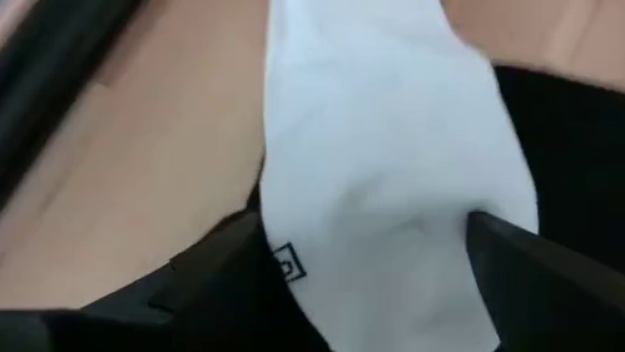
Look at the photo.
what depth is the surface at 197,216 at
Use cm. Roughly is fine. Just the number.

14

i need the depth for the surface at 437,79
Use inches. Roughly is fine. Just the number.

5

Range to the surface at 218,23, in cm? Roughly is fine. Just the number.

15

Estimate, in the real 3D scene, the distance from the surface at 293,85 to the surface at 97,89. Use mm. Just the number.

76

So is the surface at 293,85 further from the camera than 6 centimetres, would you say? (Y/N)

Y

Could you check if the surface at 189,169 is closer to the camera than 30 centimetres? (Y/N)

Y

